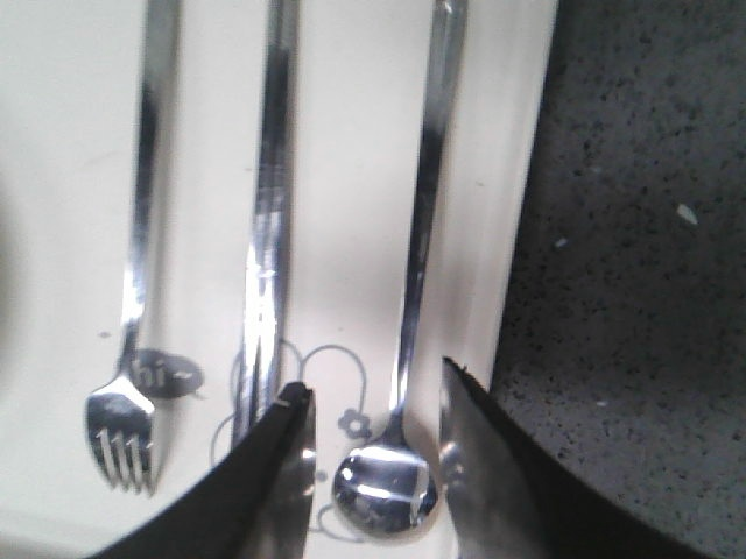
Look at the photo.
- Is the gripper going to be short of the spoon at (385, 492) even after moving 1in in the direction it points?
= Yes.
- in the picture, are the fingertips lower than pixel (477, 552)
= No.
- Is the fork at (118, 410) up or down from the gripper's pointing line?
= down
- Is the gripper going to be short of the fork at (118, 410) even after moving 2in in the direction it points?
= Yes.
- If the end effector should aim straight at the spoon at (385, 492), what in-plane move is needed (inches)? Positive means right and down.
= [+0.1, +2.8]
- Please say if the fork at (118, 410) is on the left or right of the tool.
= left
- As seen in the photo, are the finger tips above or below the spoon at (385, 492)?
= Above.
